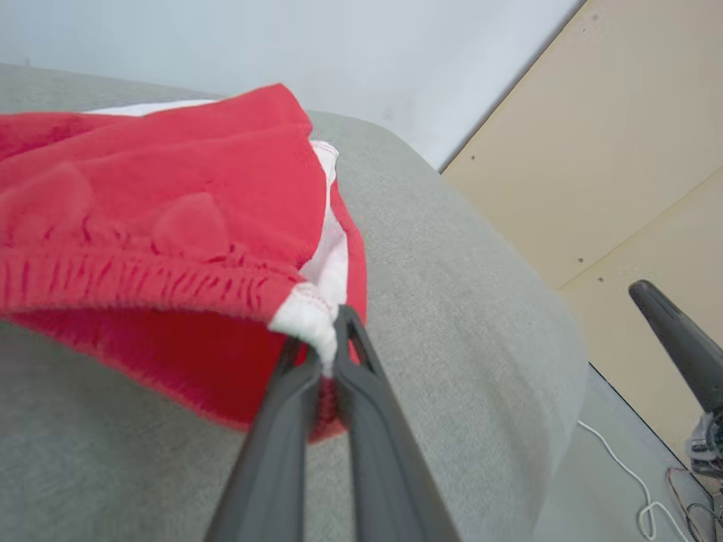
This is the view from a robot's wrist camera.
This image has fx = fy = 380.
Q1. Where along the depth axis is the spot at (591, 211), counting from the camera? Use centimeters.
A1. 118.1

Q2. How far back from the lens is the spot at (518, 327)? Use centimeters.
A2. 38.6

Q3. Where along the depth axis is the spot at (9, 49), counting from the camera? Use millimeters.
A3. 343

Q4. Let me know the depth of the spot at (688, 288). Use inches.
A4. 43.2

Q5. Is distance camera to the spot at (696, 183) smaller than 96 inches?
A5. Yes

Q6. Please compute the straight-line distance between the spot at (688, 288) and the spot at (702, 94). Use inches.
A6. 19.7

